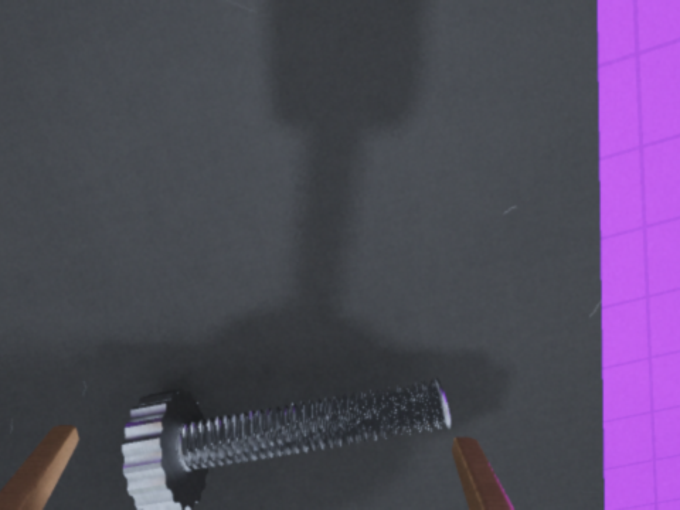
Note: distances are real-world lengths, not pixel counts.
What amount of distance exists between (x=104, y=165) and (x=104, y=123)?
0.039 feet

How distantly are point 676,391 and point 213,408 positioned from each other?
0.545 feet

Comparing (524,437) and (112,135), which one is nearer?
(112,135)

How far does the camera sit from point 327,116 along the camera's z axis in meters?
0.131

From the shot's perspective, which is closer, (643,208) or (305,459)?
(643,208)

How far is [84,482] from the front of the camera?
0.189m

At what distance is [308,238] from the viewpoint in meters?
0.146

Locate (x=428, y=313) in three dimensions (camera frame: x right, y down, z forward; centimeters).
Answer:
(2.9, 1.9, 16.0)

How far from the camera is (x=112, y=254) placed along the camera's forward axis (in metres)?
0.146

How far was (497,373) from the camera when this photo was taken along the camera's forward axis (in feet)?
0.562

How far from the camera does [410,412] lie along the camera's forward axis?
147 mm

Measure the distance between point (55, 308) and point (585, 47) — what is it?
0.577 feet

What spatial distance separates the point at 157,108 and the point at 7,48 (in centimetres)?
4.1

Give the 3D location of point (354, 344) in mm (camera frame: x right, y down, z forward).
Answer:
(5, 31, 164)

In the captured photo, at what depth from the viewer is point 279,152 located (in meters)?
0.134

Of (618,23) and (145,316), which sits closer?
(618,23)

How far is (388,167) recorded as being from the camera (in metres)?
0.138
